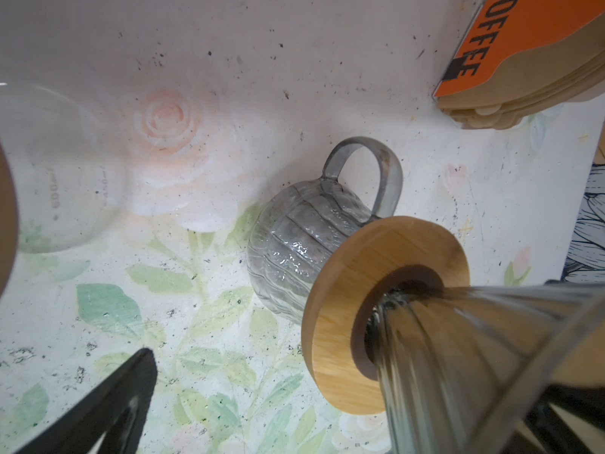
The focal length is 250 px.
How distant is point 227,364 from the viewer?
22.2cm

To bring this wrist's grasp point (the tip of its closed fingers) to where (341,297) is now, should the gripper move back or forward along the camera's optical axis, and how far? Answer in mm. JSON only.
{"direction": "forward", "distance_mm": 19}

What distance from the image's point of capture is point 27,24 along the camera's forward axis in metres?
0.12

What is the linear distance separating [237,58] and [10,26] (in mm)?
121

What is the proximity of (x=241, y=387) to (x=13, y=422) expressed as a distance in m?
0.16

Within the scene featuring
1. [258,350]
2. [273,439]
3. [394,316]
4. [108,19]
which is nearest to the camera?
[394,316]

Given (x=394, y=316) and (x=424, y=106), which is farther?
(x=424, y=106)

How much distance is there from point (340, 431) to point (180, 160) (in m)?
0.33

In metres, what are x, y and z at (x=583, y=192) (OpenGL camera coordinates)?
(0.412, 0.049, -0.414)

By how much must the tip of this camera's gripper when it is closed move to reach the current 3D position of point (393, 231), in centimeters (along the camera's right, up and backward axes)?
(4.9, 4.6, -2.3)

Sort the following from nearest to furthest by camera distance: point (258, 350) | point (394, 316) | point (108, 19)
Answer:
point (394, 316)
point (108, 19)
point (258, 350)

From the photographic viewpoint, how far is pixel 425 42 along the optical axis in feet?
0.76

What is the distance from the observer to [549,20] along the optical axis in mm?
193

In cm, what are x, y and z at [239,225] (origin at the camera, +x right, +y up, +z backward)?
(-5.1, 0.1, -19.7)

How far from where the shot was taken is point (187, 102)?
0.531ft

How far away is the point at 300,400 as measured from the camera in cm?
27.0

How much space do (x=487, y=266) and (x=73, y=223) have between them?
438mm

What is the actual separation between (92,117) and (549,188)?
0.51 m

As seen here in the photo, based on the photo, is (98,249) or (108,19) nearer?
(108,19)

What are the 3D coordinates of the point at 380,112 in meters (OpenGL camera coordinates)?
(0.068, 0.095, -0.229)

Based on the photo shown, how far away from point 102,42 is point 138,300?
156 mm

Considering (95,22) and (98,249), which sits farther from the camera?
(98,249)

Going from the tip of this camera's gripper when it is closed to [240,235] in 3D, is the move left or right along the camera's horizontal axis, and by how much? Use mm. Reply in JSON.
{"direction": "left", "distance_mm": 41}

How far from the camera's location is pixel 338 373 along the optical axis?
0.12 m

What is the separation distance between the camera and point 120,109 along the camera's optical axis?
0.15 meters

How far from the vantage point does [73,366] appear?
0.555ft

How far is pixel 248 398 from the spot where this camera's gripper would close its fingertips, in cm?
18.4
